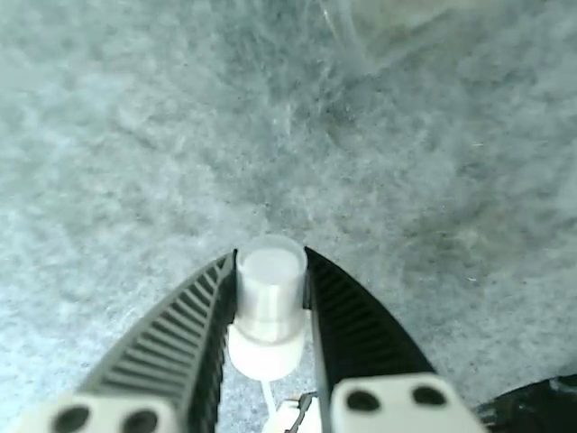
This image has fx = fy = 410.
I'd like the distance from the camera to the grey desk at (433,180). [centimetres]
Roughly 17.7 cm from the viewpoint.
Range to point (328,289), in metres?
0.115 m or so.
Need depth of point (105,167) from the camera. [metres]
I'd say 0.168 m.
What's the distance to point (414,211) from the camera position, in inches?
The camera is 7.3 in from point (414,211).
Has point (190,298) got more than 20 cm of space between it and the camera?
No
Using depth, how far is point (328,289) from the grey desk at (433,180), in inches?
Close to 3.5 in.
